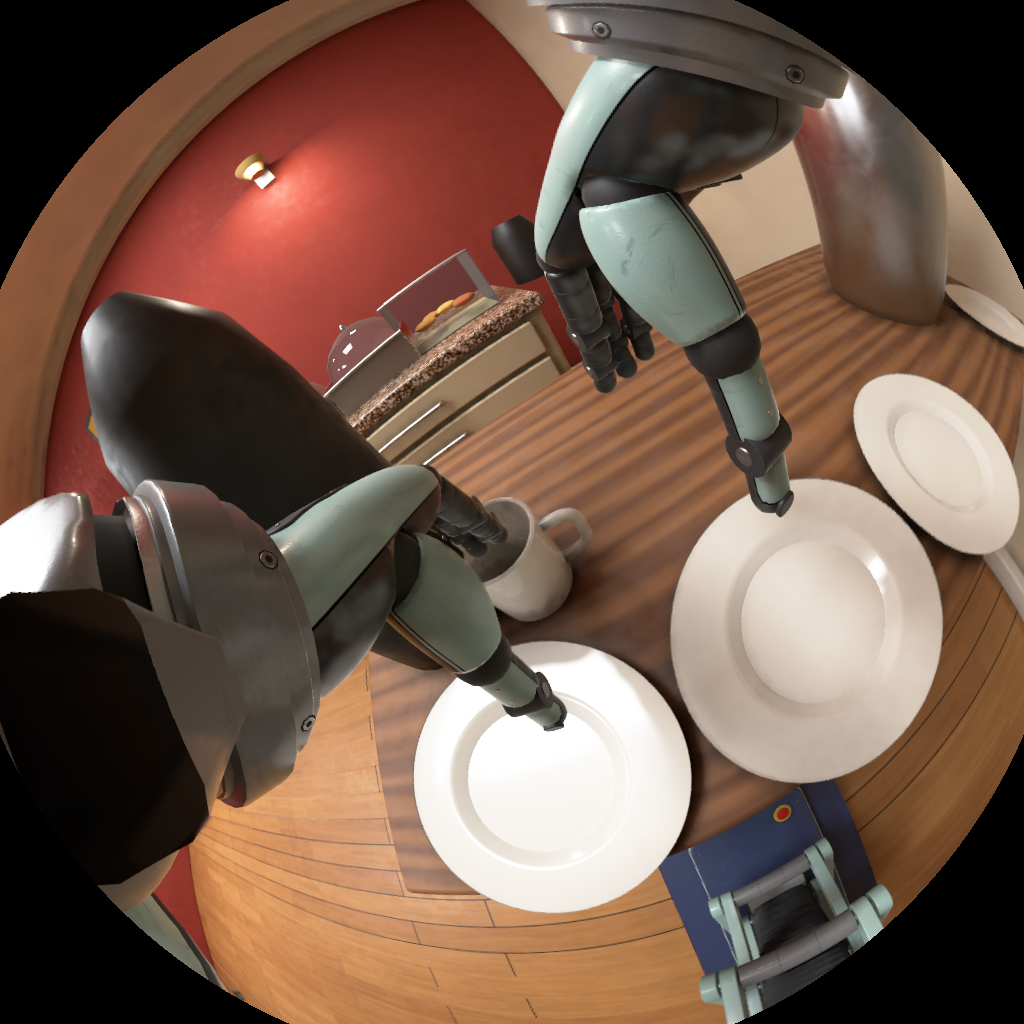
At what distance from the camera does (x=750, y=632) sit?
0.686 ft

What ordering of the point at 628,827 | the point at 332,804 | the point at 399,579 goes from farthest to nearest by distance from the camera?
the point at 332,804, the point at 628,827, the point at 399,579

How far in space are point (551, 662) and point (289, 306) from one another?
7.032 feet

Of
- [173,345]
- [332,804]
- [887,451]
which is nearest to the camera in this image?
[173,345]

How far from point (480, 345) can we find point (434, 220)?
3.922 feet

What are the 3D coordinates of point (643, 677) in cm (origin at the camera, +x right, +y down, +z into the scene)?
(10.2, 12.8, 22.6)

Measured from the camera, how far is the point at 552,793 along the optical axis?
20.9cm

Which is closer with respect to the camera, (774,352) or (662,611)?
(662,611)

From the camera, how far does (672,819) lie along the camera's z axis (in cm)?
14.6

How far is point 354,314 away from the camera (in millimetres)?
1547

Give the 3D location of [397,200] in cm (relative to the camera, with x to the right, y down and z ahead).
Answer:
(-61.6, -167.5, 118.2)

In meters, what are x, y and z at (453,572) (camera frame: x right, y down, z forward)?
(-0.016, 0.017, 0.091)

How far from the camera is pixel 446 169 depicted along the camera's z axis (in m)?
1.121

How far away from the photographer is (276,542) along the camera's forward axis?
0.061 meters

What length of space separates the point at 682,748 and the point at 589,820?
0.095 metres

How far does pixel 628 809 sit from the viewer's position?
168 mm

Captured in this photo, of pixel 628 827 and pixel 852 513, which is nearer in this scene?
pixel 628 827

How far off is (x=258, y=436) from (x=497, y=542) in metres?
0.171

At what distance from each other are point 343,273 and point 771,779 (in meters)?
2.241

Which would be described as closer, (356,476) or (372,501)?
(372,501)

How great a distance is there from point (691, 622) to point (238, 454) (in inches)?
13.50

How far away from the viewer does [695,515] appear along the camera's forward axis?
0.300 meters

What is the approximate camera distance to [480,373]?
0.984 metres
